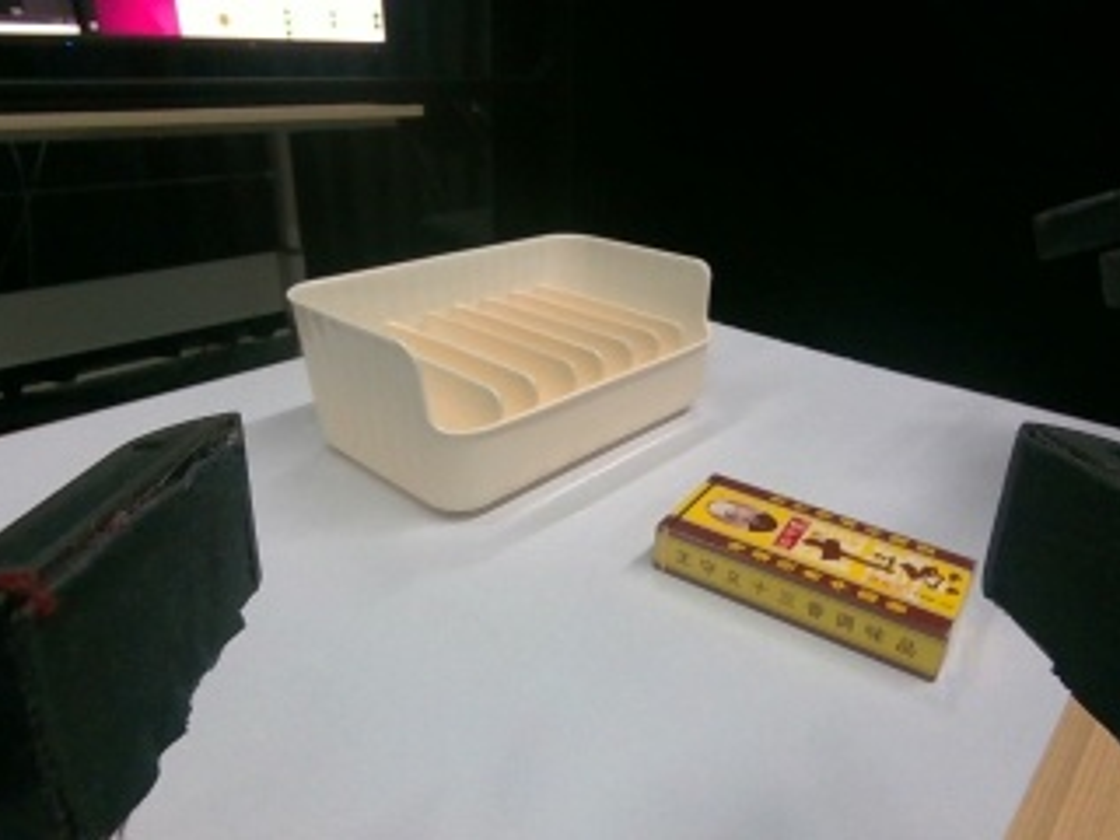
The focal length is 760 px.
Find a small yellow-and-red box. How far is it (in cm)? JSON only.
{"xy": [817, 572], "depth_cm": 30.4}
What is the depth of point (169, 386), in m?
2.030
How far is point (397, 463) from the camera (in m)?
0.382
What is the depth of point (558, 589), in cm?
32.7
